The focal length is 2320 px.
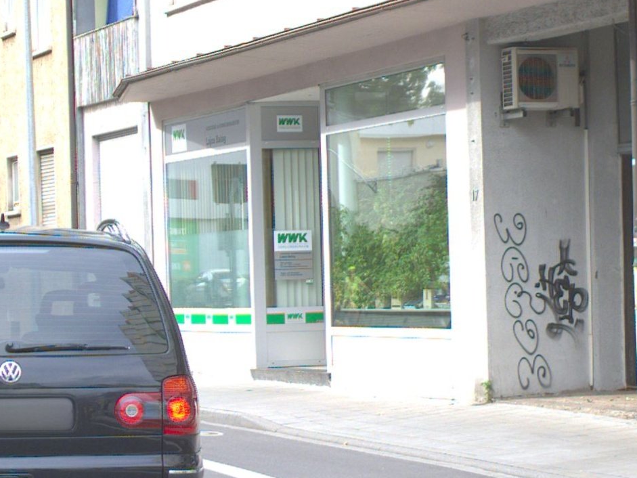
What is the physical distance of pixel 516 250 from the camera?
2250 cm

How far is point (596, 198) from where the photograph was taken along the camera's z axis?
22832mm

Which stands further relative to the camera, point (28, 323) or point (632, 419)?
point (632, 419)

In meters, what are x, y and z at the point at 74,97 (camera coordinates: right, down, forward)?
(-3.82, -2.20, 36.28)

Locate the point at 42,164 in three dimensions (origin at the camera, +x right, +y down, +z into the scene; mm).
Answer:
(-4527, -1206, 38057)

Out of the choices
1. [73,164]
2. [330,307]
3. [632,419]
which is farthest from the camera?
[73,164]

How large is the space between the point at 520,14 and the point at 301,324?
7852 mm

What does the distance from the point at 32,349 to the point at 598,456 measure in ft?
31.6

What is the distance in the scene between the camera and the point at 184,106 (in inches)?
1229

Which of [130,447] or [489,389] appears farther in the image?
[489,389]

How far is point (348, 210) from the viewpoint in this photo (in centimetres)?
2614

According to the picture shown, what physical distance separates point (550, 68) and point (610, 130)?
102 cm

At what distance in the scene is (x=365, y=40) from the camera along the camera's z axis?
23903 mm

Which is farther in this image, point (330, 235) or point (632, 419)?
point (330, 235)

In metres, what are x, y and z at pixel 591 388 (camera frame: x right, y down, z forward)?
(2.68, 1.46, 22.79)

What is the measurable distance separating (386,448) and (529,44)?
4.30m

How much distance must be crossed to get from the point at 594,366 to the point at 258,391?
6.13 metres

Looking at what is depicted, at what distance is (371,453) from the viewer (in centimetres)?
2018

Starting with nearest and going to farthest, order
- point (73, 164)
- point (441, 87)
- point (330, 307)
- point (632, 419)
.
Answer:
point (632, 419) < point (441, 87) < point (330, 307) < point (73, 164)

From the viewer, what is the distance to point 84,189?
3583 cm

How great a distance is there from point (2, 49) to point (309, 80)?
13.6 meters

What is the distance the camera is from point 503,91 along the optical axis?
22.5m

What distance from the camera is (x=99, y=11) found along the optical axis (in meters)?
35.1
